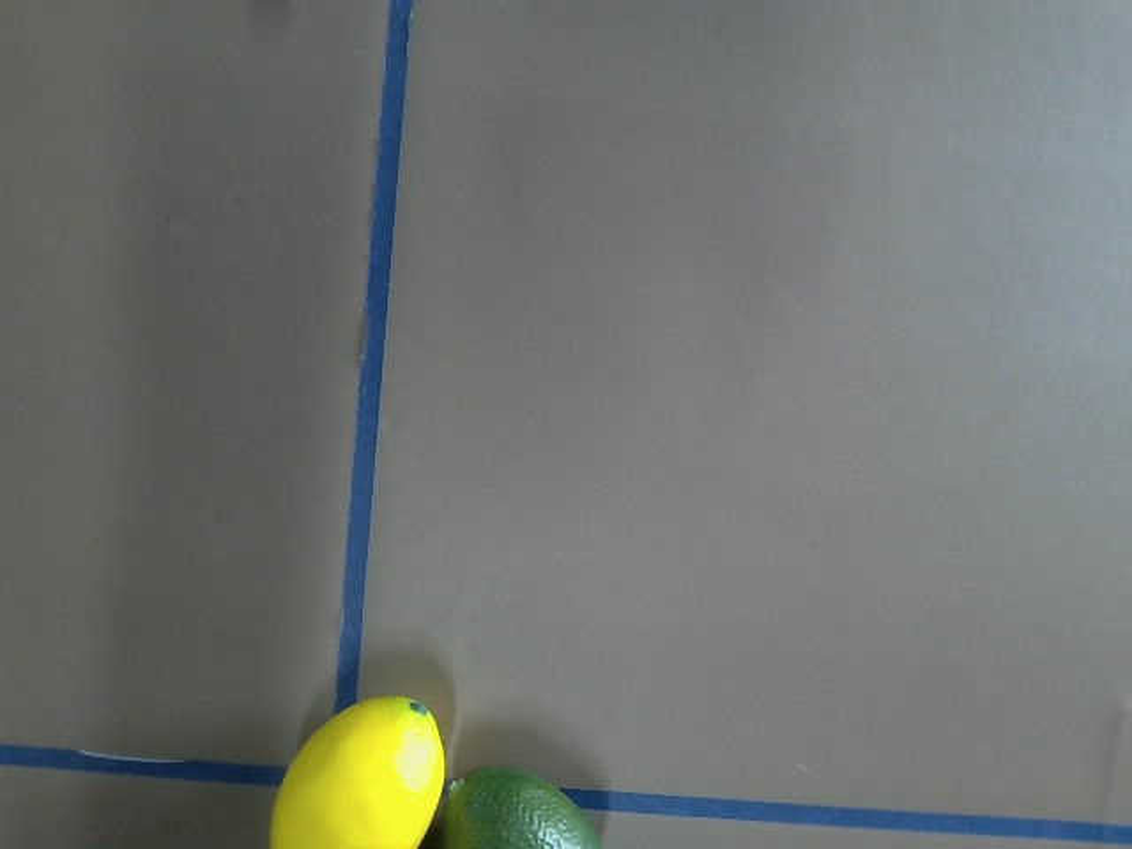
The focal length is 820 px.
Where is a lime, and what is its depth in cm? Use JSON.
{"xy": [515, 819], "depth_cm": 34.4}
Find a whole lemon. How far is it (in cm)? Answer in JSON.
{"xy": [363, 779], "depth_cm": 32.7}
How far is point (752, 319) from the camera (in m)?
0.367
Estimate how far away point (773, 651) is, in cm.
38.2
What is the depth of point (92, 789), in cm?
37.8
